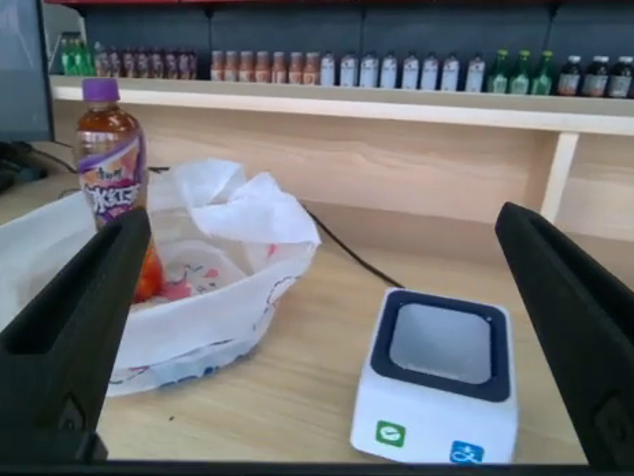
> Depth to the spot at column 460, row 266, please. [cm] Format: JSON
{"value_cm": 54.6}
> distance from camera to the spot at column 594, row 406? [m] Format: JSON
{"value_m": 0.085}
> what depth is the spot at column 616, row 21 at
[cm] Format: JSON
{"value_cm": 177.7}
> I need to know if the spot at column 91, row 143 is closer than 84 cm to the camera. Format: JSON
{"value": true}
